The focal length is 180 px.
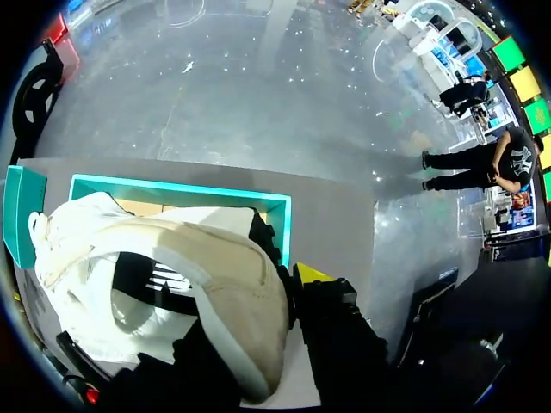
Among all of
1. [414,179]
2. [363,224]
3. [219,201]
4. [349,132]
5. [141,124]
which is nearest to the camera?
[219,201]

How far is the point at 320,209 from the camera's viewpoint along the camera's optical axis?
397 millimetres

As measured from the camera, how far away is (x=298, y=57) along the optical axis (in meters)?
1.487

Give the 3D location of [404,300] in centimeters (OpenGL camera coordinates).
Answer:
(130.6, -105.2, -132.5)

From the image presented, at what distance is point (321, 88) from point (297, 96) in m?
0.318

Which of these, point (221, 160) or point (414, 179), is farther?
point (414, 179)

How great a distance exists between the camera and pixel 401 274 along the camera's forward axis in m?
1.355

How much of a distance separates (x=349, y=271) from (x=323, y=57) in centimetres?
219.3

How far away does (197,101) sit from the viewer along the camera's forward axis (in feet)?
3.806

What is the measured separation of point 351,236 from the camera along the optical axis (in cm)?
40.7

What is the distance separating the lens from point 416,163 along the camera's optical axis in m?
1.646

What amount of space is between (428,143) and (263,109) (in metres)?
2.310

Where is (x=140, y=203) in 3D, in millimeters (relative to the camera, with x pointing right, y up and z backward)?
(-279, -10, -296)

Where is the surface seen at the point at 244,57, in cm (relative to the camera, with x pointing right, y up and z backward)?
(-31.0, 134.7, -133.3)

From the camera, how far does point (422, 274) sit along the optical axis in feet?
4.713

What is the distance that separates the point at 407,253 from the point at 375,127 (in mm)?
1295

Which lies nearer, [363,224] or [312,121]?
[363,224]

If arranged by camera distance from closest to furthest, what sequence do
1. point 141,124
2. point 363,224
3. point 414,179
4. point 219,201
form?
point 219,201 < point 363,224 < point 141,124 < point 414,179

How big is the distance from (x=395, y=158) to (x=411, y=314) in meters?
1.758

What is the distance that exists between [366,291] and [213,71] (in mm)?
1770

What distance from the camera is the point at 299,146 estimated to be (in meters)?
1.292

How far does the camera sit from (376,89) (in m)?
1.709

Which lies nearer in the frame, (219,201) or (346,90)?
(219,201)
